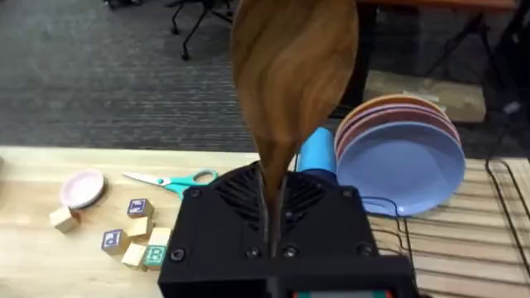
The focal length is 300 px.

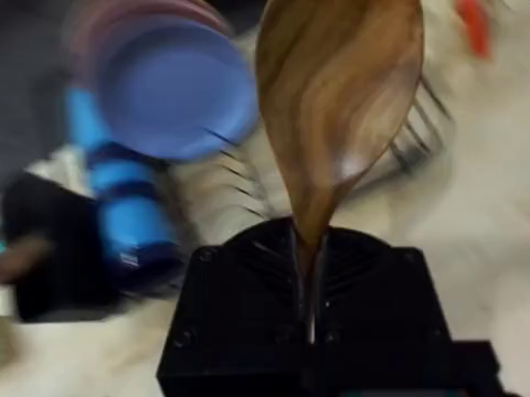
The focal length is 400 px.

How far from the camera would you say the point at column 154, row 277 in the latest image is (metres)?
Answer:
0.46 m
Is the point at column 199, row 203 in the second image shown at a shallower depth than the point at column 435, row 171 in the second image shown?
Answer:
no
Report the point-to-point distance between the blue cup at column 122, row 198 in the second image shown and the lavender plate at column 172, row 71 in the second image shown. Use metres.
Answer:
0.15 m
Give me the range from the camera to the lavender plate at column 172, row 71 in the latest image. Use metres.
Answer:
0.45 m
